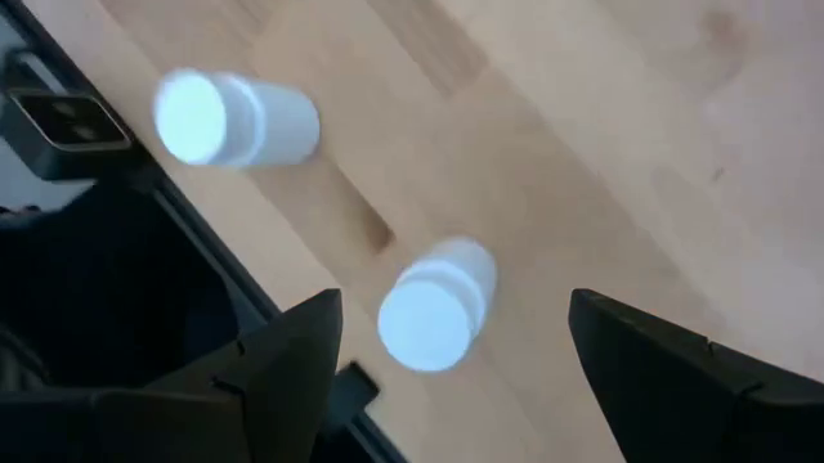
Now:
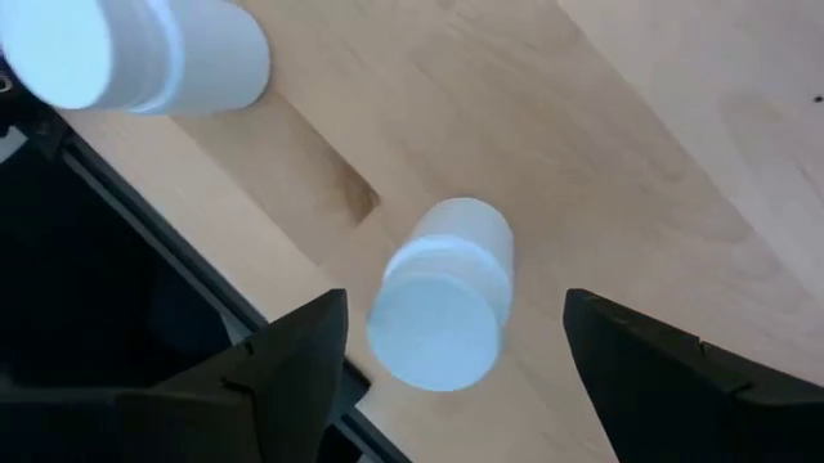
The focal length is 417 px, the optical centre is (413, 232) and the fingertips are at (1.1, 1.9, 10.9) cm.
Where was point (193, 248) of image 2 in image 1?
[244, 269]
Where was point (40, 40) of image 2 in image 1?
[181, 120]
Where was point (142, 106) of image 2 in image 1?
[234, 162]
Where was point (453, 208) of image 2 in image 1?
[451, 243]
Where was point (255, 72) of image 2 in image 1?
[308, 136]
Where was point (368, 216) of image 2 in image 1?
[385, 249]
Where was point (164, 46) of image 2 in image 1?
[253, 122]
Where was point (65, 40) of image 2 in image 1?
[196, 120]
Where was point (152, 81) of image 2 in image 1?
[243, 146]
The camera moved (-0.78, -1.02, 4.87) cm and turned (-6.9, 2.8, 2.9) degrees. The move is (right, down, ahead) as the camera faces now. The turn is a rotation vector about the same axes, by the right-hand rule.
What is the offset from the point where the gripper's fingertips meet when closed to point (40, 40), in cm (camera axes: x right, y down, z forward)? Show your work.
Same point in image 1: (181, 120)
Lens distortion: small
Corrected for the turn = (181, 120) rotated by (6.9, -2.8, -2.9) degrees = (136, 73)
Parallax in x = 136 - 40 = 96 px
Pixels from centre = 136 - 413 = -277 px
Depth = (focal length * move right - pixels from centre * move ahead) / parallax = (417 * (-0.78) - (-277) * 4.87) / 96 = (-325.26 - (-1348.99)) / 96 = 1023.73 / 96 = 10.7 cm
Right of the camera ≈ -9.7 cm
Down from the camera ≈ -5.0 cm
From the fingertips = (right, down, depth) - fingertips = (-9.7, -5.0, 10.7) - (1.1, 1.9, 10.9) = (-10.8, -6.9, -0.2) cm
Between the fingers? no
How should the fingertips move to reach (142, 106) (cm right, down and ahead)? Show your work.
Same point in image 1: (234, 162)
Lens distortion: small
Corrected for the turn = (234, 162) rotated by (6.9, -2.8, -2.9) degrees = (199, 117)
Parallax in x = 199 - 142 = 57 px
Pixels from centre = 199 - 413 = -214 px
Depth = (focal length * move right - pixels from centre * move ahead) / parallax = (417 * (-0.78) - (-214) * 4.87) / 57 = (-325.26 - (-1042.18)) / 57 = 716.92 / 57 = 12.6 cm
Right of the camera ≈ -8.4 cm
Down from the camera ≈ -3.9 cm
From the fingertips = (right, down, depth) - fingertips = (-8.4, -3.9, 12.6) - (1.1, 1.9, 10.9) = (-9.5, -5.8, 1.7) cm
Between the fingers? no
